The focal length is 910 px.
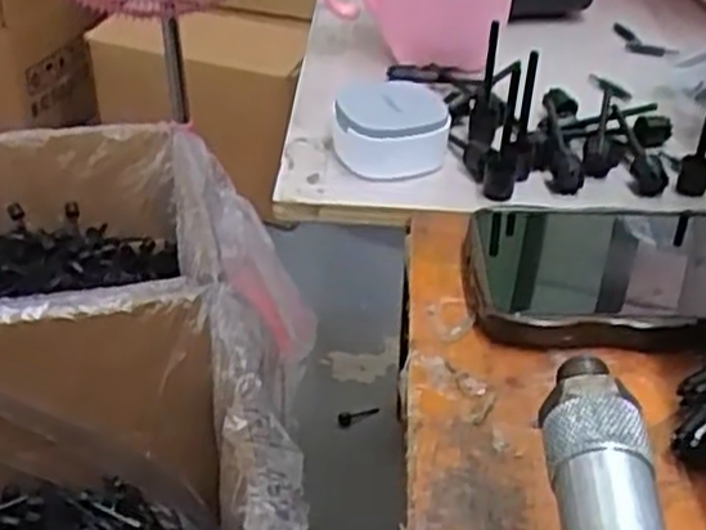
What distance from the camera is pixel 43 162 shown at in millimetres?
1040

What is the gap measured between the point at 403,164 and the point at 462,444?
173 millimetres

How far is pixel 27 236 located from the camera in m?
1.012

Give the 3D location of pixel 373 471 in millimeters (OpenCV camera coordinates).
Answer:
(27, 269, 1180)

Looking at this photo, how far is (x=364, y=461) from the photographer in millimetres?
1199

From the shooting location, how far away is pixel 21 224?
102.2 centimetres

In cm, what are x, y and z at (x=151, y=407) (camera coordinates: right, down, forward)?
(-18.4, 13.0, 82.8)

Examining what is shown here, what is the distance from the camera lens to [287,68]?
1.441 m

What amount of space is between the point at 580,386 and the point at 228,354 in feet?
1.755

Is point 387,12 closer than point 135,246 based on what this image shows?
Yes

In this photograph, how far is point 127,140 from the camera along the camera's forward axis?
1.023 meters

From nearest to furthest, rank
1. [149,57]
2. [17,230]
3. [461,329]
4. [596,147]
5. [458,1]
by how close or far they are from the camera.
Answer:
[461,329]
[596,147]
[458,1]
[17,230]
[149,57]

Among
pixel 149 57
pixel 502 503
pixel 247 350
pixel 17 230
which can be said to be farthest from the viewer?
pixel 149 57

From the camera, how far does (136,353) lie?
79.4 centimetres

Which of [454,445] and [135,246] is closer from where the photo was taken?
[454,445]

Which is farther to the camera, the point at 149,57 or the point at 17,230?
the point at 149,57

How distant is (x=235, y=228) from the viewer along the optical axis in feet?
3.536

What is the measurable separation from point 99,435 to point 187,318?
15.4cm

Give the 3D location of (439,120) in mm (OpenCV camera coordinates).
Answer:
(41, -69, 431)

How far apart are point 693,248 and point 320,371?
0.943 meters

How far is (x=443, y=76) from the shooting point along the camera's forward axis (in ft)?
1.723

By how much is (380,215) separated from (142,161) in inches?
26.22

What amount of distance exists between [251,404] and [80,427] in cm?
23.6
